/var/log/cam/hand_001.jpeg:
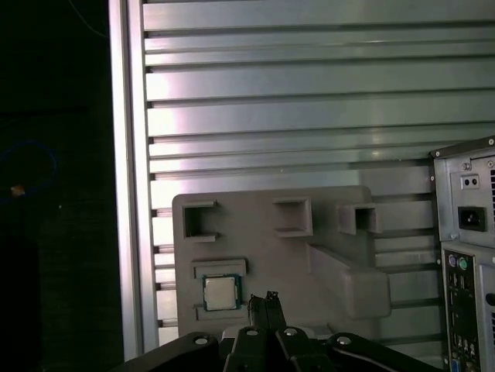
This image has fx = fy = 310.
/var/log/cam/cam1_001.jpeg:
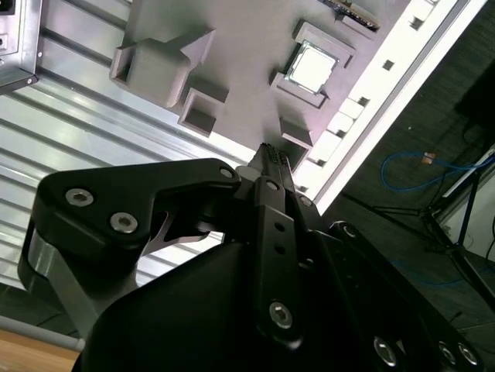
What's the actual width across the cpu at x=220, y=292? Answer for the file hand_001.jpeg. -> approximately 4.0 centimetres
